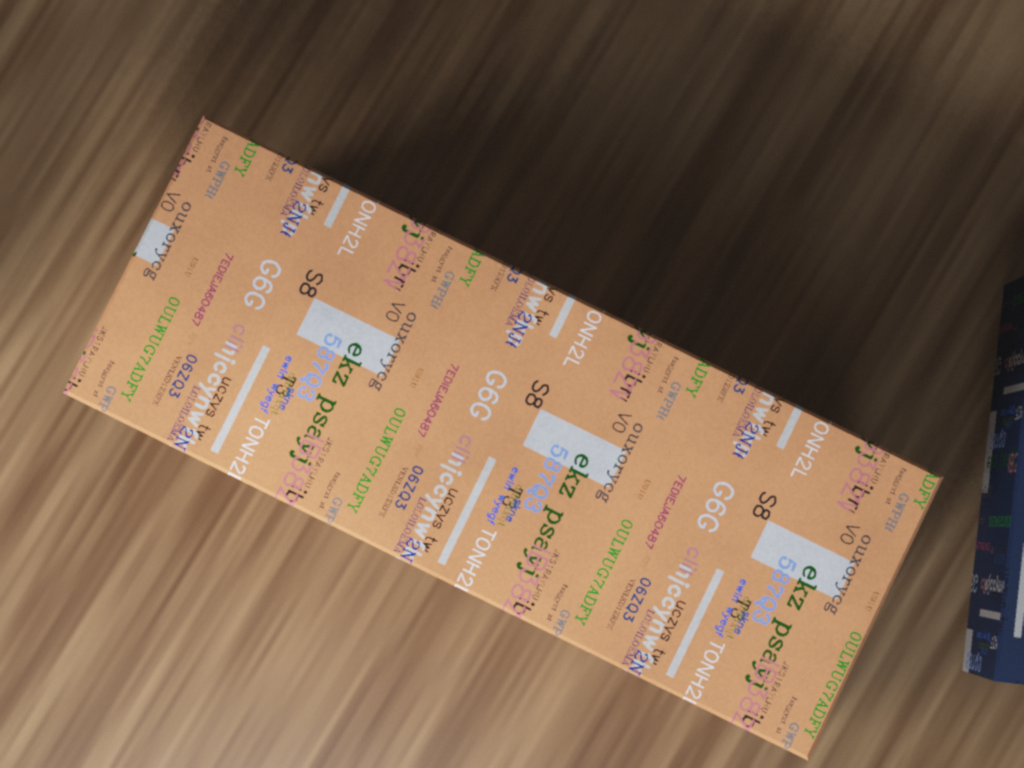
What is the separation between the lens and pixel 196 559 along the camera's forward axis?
0.522 metres

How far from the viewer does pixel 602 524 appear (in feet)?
1.396

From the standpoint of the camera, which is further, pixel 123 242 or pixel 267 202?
pixel 123 242

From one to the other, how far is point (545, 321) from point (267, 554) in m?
0.131

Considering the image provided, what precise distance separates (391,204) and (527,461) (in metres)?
0.125

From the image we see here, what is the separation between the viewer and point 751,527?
42.5 centimetres

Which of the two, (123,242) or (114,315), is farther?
(123,242)

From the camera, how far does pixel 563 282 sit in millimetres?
527

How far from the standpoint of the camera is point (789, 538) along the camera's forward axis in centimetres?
42.5

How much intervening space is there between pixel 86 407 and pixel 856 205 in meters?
0.207

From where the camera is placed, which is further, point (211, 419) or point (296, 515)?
point (296, 515)

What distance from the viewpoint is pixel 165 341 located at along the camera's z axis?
0.428 m

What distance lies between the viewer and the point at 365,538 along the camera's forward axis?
0.425 meters

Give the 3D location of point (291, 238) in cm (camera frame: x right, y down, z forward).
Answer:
(-4.7, -3.1, 42.9)

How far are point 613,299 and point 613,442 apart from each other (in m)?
0.106

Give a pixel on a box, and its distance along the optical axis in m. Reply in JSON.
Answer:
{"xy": [505, 436], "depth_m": 0.427}

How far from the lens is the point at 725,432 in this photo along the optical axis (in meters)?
0.427

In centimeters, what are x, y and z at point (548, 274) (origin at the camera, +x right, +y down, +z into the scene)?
(1.0, -2.9, 52.7)
